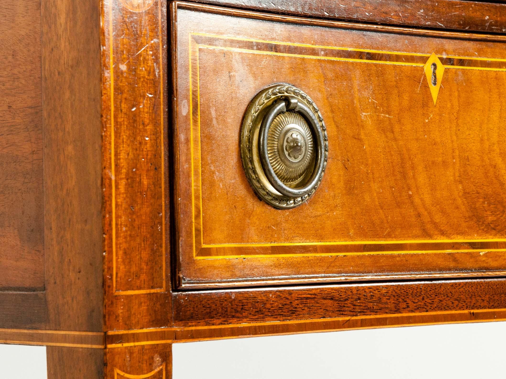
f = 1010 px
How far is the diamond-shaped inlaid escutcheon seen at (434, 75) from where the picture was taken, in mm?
That's 537 millimetres.

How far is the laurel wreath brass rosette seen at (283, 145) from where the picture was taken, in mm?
That's 500 millimetres.

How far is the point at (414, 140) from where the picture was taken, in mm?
That's 532 millimetres.

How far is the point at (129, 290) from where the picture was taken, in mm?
That's 465 millimetres.

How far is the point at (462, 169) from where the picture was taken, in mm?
That's 542 millimetres.

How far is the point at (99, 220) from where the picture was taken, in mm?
That's 460 millimetres.

